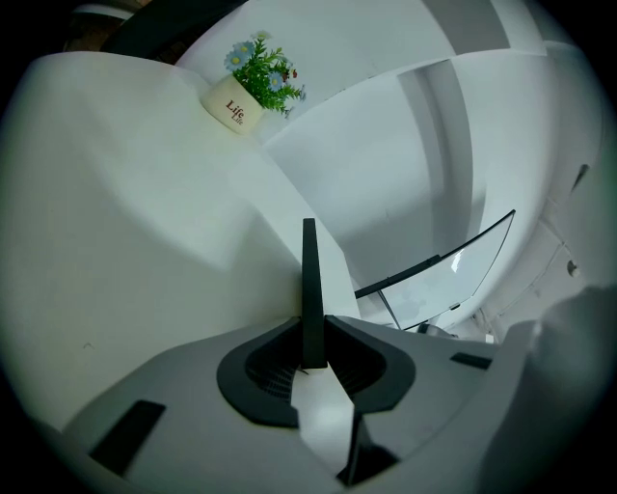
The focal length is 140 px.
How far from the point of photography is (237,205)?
0.161 m

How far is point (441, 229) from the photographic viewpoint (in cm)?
73.6

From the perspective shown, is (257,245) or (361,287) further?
(361,287)

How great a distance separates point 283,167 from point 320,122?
0.216 metres

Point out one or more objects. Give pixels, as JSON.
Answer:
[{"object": "pot", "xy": [254, 83]}]

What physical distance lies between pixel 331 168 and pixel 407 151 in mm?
341

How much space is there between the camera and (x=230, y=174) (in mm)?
172

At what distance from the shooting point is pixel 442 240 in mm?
798

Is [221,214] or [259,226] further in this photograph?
[259,226]

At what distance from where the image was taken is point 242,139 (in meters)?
0.247

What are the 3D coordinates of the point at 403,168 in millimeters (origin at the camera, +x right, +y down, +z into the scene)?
(410, -341, 530)

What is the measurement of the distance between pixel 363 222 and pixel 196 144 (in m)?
0.715

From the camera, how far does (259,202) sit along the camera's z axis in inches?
8.17

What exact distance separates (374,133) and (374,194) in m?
0.260

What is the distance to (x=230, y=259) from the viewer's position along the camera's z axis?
4.75 inches

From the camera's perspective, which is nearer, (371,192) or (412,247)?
(371,192)

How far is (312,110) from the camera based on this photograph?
1.289 feet

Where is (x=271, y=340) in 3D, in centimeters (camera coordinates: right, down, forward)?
(-2.1, 5.1, 6.9)
